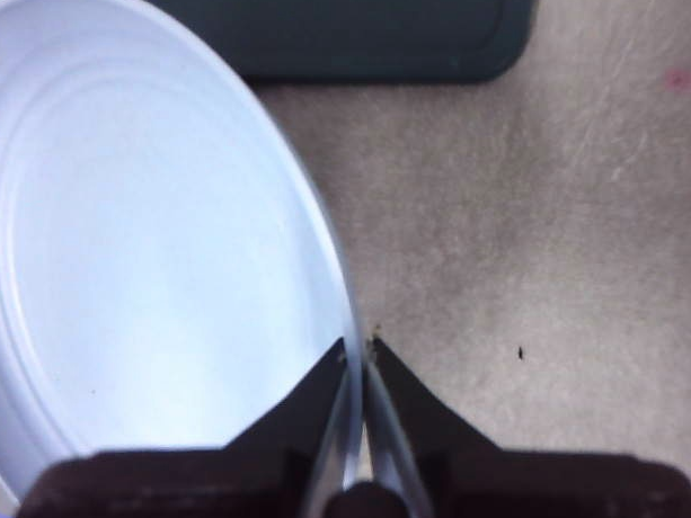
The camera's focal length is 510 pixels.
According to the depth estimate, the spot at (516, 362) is 0.236 m from the camera.
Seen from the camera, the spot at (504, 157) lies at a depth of 0.241 m.
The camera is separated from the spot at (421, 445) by 0.080 m.
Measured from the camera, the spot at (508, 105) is 0.240 m away.
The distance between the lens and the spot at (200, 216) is 0.170 m.
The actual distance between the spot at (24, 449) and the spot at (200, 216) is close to 0.129 m.
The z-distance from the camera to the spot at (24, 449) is 0.210 m.
